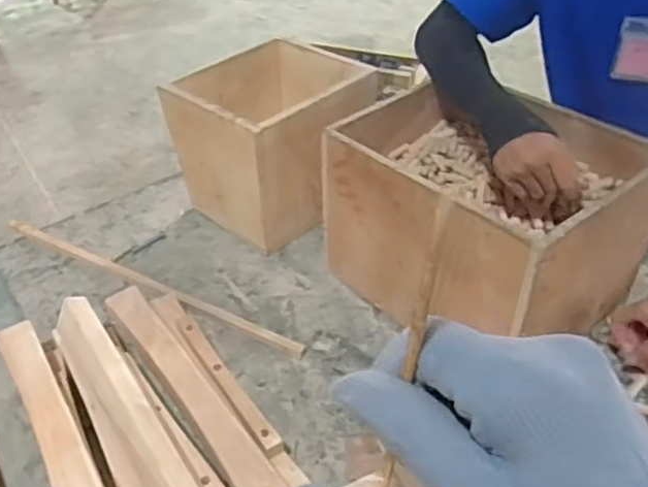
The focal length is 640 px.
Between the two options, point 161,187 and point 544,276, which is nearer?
point 544,276

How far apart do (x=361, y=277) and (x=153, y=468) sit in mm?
400

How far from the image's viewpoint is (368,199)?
81.7 cm

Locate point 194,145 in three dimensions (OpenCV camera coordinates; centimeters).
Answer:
(-20.6, -15.5, 100.1)

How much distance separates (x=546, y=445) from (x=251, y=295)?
2.502 ft

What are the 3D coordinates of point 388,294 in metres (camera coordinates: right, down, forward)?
(0.085, 0.068, 0.882)

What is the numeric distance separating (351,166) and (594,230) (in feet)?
0.922

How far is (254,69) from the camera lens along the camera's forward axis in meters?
1.087

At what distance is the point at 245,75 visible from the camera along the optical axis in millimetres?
1077

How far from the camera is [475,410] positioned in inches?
8.05

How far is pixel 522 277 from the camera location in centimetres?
68.1

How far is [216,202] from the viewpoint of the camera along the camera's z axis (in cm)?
104.5

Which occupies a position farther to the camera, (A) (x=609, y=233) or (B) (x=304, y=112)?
(B) (x=304, y=112)

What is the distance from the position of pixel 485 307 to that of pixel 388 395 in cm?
55.1

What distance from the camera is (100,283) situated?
3.153ft

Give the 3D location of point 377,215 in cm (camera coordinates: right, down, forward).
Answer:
(6.5, -3.6, 82.2)

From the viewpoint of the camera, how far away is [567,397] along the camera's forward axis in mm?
198

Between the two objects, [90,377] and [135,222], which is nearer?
[90,377]

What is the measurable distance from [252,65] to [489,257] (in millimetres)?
572

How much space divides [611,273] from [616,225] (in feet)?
0.361

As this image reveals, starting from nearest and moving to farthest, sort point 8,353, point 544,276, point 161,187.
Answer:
point 544,276, point 8,353, point 161,187

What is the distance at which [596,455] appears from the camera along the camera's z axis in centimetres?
19.4

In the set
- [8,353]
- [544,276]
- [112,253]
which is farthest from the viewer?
[112,253]
